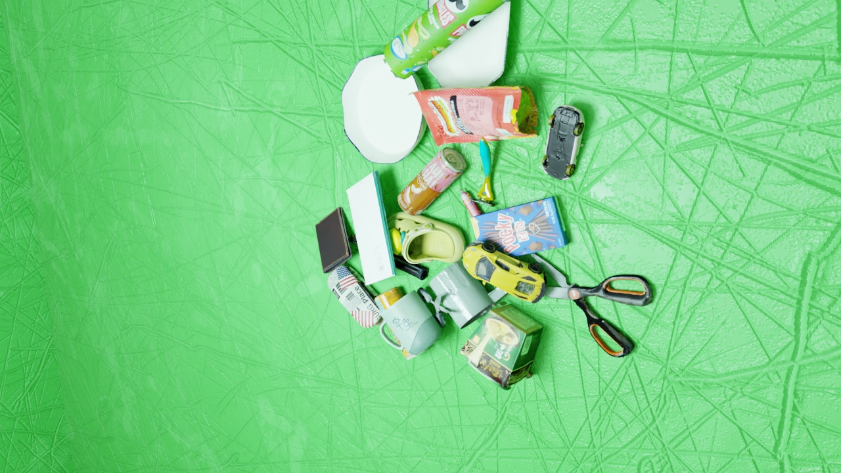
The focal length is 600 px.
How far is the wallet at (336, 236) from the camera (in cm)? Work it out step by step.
Edge pixels: (340, 207), (324, 273)
Real span ≈ 14.8 cm
Apparent span = √((340 - 324)² + (273 - 207)²) = 68 px
Depth = focal length × real span / apparent span = 600 × 14.8 / 68 = 130.6 cm
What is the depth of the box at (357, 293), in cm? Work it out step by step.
Edge pixels: (333, 270), (376, 324)
Real span ≈ 15.0 cm
Apparent span = √((376 - 333)² + (324 - 270)²) = 69 px
Depth = focal length × real span / apparent span = 600 × 15.0 / 69 = 130.4 cm
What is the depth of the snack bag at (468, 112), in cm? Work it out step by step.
Edge pixels: (424, 117), (537, 108)
Real span ≈ 19.1 cm
Apparent span = √((537 - 424)² + (117 - 108)²) = 113 px
Depth = focal length × real span / apparent span = 600 × 19.1 / 113 = 101.4 cm
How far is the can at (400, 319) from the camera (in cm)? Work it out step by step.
Edge pixels: (408, 292), (408, 359)
Real span ≈ 13.9 cm
Apparent span = 359 - 292 = 67 px
Depth = focal length × real span / apparent span = 600 × 13.9 / 67 = 124.5 cm
